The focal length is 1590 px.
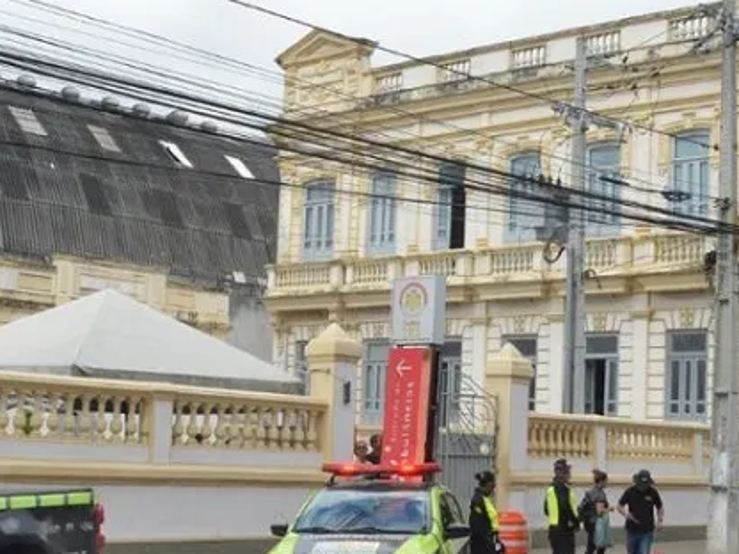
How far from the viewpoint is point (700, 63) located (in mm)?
36658

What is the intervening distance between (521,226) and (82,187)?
14088 mm

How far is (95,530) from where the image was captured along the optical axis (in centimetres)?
1232

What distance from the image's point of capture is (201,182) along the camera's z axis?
2011 inches

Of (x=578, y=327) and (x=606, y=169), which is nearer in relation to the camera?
(x=578, y=327)

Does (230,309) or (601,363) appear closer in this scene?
(601,363)

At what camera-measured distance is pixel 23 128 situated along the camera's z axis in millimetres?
47445

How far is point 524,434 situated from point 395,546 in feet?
38.2

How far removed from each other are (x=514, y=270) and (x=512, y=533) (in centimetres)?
2306

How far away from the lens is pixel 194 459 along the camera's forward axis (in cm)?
2028

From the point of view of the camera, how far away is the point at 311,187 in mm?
44316

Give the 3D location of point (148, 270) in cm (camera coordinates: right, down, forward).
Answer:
(-619, -17, 4439)

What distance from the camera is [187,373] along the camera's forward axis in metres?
21.2

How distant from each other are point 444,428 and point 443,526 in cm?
1002

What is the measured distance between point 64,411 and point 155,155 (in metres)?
33.2

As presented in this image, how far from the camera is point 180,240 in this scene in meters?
48.0

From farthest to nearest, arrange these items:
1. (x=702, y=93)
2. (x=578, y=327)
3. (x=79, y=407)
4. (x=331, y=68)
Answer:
(x=331, y=68) > (x=702, y=93) > (x=578, y=327) > (x=79, y=407)

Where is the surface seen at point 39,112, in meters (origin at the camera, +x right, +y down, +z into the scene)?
(-10.15, -5.06, 49.00)

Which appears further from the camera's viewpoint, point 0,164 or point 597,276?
point 0,164

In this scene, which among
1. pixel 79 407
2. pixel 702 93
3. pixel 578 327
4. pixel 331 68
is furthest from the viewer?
pixel 331 68

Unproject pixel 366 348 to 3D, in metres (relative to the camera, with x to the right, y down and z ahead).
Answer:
(-0.07, 1.92, 42.34)

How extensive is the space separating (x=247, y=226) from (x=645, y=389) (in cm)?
1760

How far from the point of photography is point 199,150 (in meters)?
53.5
